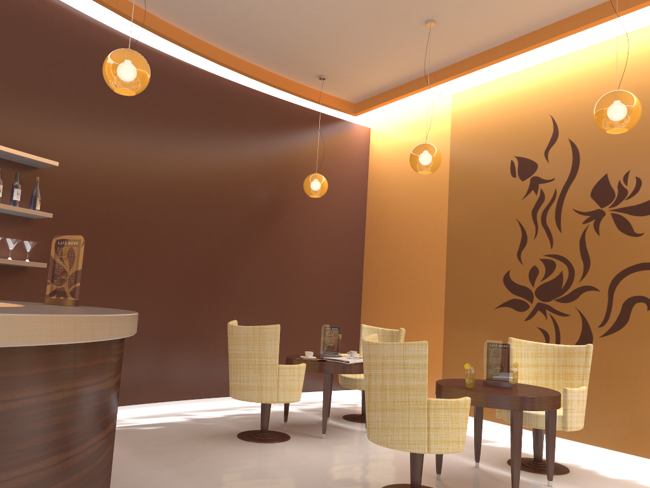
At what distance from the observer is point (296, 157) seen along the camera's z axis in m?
7.31

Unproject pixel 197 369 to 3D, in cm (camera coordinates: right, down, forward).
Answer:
(-141, 139, 622)

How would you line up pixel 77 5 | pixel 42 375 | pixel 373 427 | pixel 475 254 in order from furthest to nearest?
pixel 475 254 → pixel 77 5 → pixel 373 427 → pixel 42 375

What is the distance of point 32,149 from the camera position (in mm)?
4865

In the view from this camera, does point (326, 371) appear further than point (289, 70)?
No

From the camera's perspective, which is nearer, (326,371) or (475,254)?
(326,371)

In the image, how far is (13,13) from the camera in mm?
4715

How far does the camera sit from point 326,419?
5.14 metres

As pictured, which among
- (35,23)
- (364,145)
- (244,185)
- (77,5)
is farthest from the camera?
(364,145)

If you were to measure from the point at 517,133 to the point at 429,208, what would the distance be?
1425 millimetres

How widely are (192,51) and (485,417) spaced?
16.5 ft

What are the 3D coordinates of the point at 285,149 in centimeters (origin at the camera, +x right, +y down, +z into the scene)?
(-50, -121, 721)

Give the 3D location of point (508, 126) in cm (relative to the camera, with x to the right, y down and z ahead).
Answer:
(202, -129, 618)

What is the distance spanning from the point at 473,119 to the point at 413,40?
1.28 meters

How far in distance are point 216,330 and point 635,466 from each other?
430cm

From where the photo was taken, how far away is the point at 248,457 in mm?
4356

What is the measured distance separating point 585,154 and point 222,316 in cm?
420

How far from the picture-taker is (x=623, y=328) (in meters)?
4.95

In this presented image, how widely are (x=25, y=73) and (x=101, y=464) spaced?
12.4 ft

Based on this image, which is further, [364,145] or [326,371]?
[364,145]

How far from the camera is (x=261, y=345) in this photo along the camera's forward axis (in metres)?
4.77

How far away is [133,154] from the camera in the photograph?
18.8ft

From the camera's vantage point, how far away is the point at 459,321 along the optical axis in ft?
21.1
